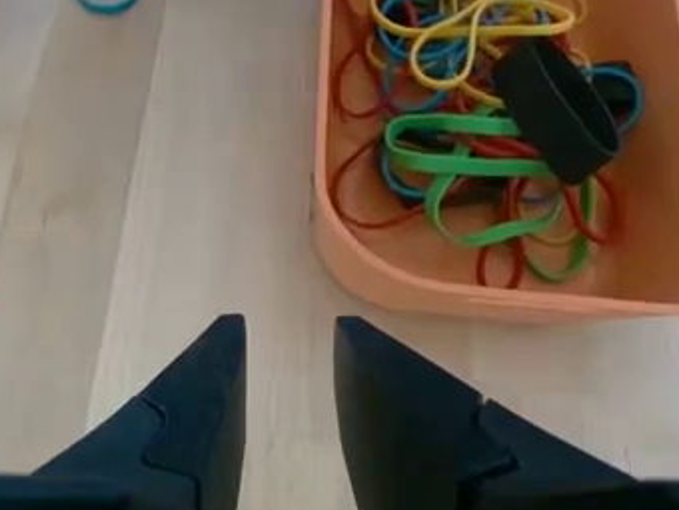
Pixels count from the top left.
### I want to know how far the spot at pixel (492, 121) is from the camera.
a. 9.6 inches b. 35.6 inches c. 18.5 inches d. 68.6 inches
a

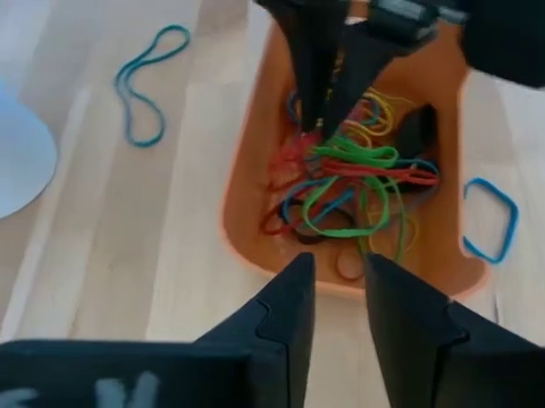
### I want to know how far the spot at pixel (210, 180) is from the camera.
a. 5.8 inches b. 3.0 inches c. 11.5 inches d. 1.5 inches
c

